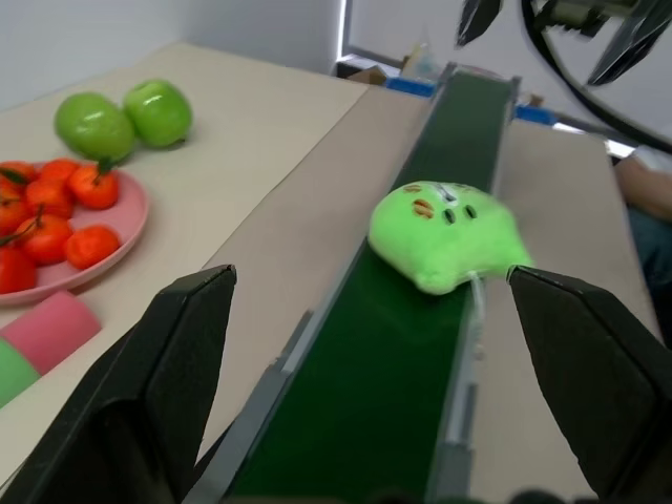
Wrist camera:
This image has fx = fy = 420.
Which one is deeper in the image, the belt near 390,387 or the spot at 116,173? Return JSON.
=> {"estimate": "spot at 116,173"}
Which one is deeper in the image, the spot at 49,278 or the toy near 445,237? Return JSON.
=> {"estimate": "spot at 49,278"}
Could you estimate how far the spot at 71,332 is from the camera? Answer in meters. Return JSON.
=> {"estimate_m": 0.288}
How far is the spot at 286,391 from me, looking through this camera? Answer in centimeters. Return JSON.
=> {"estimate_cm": 21.3}
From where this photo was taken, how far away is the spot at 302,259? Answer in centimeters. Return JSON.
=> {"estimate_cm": 38.2}
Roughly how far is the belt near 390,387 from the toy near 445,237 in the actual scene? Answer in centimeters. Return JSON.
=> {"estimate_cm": 9.5}
